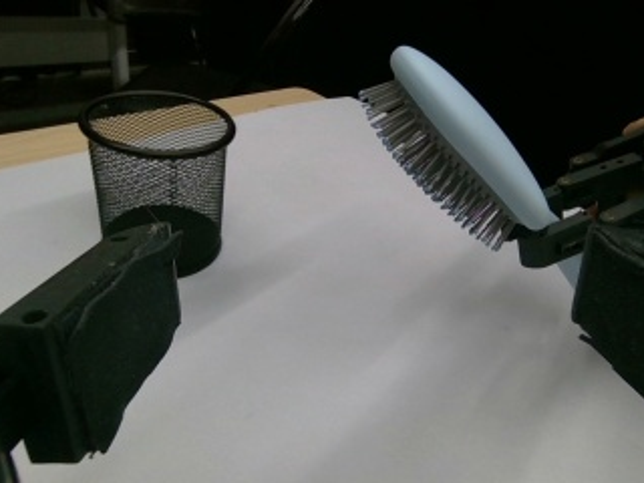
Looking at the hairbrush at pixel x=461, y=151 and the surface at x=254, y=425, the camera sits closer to the hairbrush at pixel x=461, y=151.
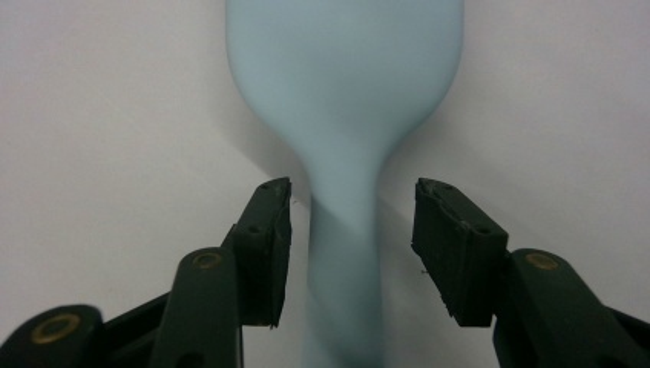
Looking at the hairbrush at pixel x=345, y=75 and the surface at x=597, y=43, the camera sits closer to the hairbrush at pixel x=345, y=75.
